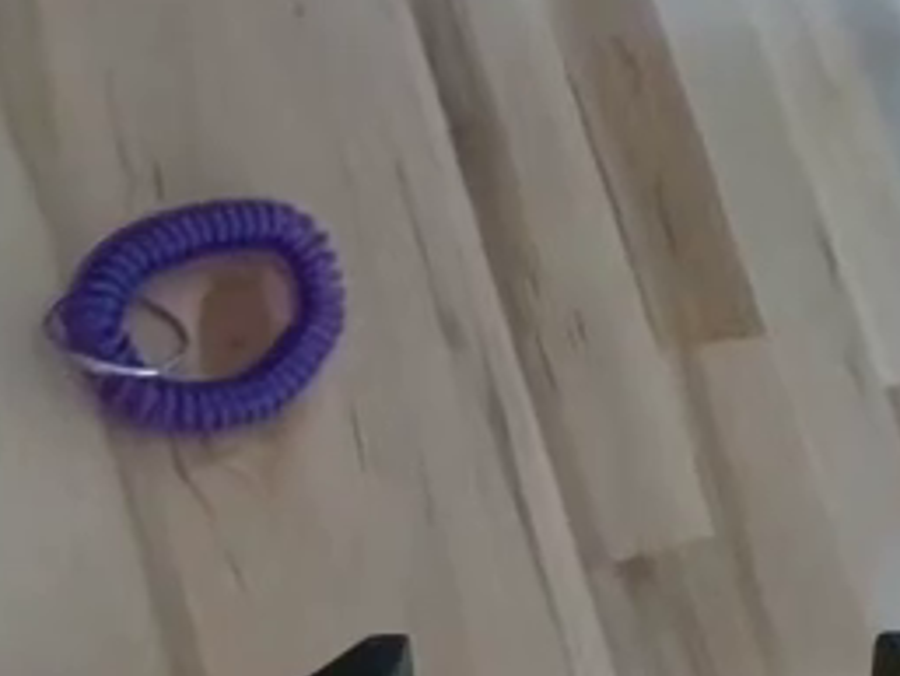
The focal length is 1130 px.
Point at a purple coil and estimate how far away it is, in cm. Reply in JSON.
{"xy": [166, 404], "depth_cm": 20.0}
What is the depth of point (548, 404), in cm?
26.1
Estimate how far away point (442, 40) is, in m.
0.27
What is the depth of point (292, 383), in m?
0.22
